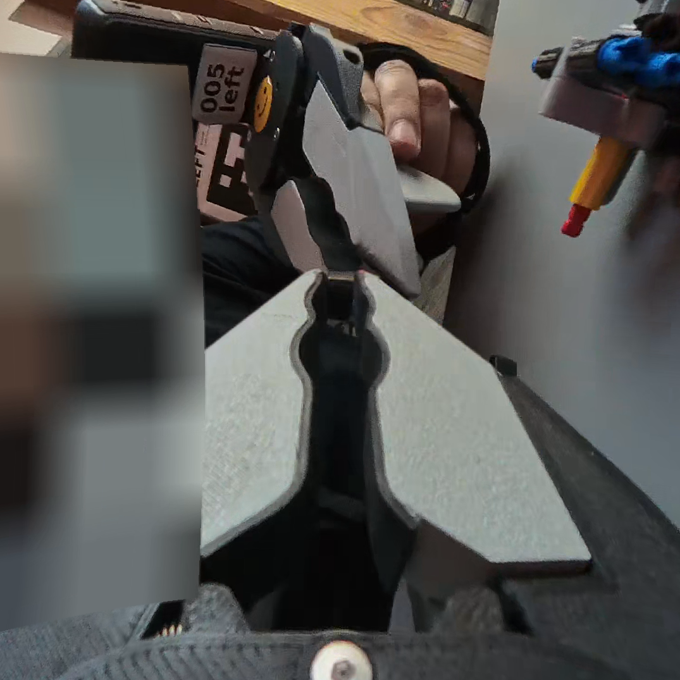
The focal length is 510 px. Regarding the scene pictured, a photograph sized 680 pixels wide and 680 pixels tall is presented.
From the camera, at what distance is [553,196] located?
19.2cm

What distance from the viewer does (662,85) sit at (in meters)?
0.094

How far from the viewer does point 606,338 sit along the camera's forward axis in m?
0.131

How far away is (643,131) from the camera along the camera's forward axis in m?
0.104

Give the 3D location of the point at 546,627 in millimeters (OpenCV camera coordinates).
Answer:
(24, 32, 59)

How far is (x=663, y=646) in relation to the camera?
57mm

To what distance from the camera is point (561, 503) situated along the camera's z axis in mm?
72

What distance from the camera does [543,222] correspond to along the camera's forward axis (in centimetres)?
19.4

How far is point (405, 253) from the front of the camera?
0.543 ft

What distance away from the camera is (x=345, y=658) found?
0.053m
